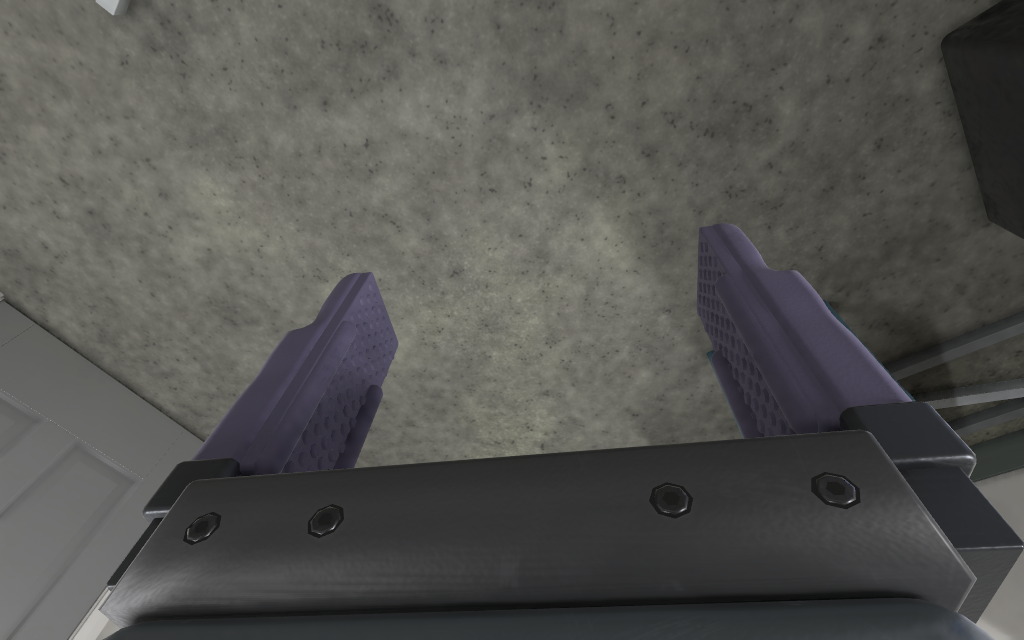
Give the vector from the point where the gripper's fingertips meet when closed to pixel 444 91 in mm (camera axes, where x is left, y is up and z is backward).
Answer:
(166, 530, -1033)

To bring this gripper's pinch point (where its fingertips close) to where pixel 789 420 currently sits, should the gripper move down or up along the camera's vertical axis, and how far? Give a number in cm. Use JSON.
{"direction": "down", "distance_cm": 2.5}

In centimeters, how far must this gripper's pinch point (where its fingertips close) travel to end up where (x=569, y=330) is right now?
140.3

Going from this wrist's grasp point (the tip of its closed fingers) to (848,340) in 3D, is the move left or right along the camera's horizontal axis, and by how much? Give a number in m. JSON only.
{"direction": "right", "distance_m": 0.053}

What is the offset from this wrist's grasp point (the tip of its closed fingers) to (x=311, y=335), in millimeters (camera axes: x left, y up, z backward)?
(56, -13, 29)

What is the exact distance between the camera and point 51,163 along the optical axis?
133.9cm

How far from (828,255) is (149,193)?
185.4 centimetres

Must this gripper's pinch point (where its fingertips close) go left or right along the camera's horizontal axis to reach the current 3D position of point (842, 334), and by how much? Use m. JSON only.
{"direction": "right", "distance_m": 0.053}

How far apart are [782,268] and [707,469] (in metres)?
1.522

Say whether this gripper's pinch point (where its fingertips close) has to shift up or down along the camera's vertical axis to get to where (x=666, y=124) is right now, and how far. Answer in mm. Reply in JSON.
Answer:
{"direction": "up", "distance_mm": 457}

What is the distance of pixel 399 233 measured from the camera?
1.396 meters

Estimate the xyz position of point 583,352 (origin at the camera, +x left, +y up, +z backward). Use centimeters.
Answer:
(-22.6, -10.3, -158.9)

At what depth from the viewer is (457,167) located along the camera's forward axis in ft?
4.213

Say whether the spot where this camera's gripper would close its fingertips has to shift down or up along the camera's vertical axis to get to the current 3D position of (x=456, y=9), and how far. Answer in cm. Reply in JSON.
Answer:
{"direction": "up", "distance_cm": 66.6}

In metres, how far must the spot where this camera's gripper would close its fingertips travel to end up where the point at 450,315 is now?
1.400

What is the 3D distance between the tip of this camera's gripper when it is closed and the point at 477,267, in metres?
1.301

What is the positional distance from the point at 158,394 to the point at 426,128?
1406mm

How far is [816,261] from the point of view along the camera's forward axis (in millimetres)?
1373

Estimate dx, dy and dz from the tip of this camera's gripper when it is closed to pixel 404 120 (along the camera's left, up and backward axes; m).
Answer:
(0.270, 0.478, -1.074)

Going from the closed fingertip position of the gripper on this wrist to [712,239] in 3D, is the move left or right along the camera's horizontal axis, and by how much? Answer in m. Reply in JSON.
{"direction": "right", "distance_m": 0.045}
